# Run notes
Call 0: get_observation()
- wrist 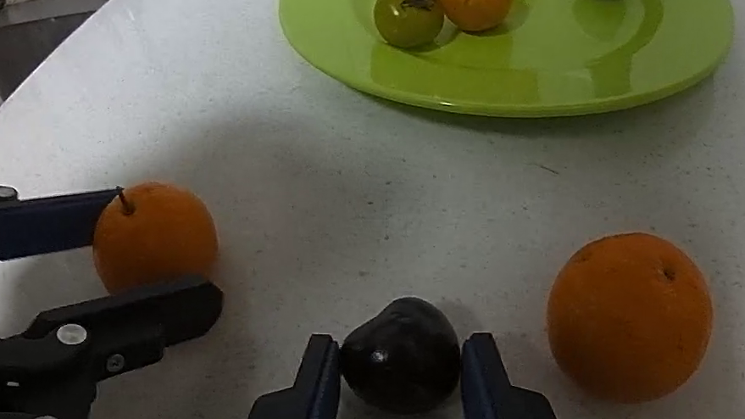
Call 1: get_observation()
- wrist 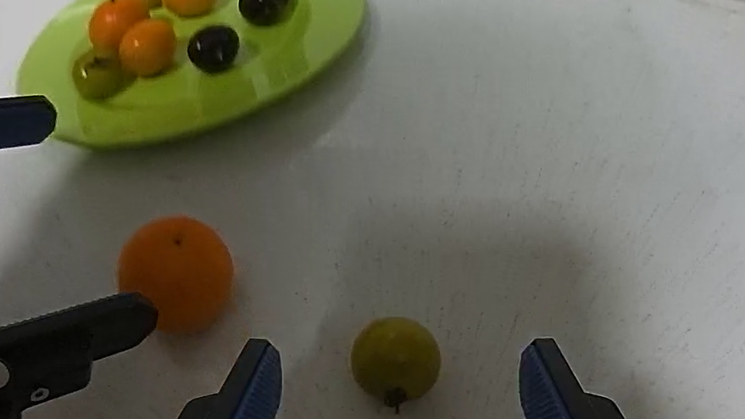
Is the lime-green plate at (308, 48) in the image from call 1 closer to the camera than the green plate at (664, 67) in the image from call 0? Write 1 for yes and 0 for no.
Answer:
0
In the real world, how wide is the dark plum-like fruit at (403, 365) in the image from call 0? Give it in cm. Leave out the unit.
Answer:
2.8
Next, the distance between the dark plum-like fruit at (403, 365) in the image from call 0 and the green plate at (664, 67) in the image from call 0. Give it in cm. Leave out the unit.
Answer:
14.6
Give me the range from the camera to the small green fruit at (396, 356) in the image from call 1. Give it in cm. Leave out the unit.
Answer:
15.2
